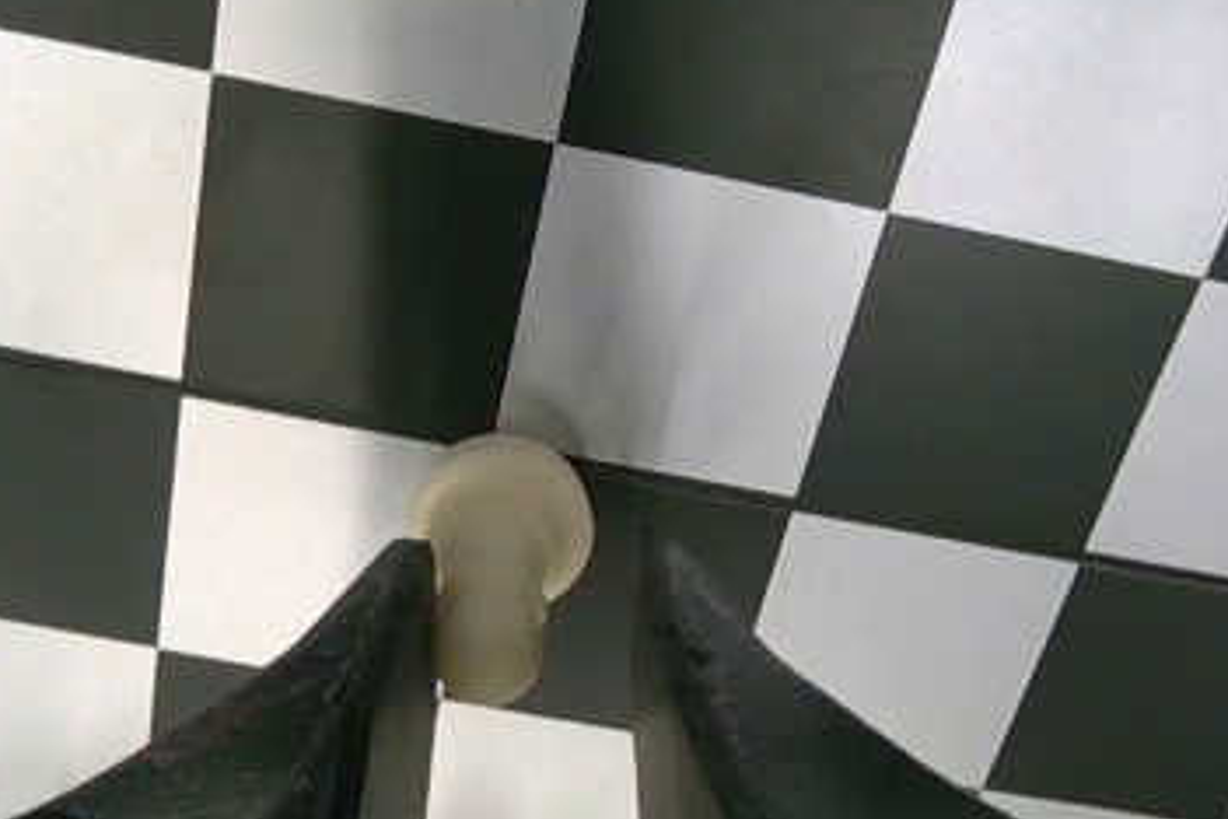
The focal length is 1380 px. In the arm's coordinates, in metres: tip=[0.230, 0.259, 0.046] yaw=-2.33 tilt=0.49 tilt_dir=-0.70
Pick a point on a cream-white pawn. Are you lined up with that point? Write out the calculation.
Cream-white pawn: pixel (505, 512)
Where the gripper would land: (535, 568)
Error right in the picture ≈ -0.003 m
Error up in the picture ≈ 0.006 m
Picture right, in the arm's axes = (cos(yaw), sin(yaw)) = (cos(-2.33), sin(-2.33)) = (-0.688, -0.725)
Picture up, in the arm's axes = (-sin(yaw), cos(yaw)) = (0.725, -0.688)
Move = error right * picture right + error up * picture up = -0.003 * (-0.688, -0.725) + 0.006 * (0.725, -0.688) = (0.006, -0.002) m
Goal = tip + move = (0.230, 0.259) + (0.006, -0.002) = (0.236, 0.257) m
Distance to move = sqrt(0.006^2 + (-0.002)^2) = 0.006 m
Lined up (within 0.02 m)? 0.006 < 0.02, so yes
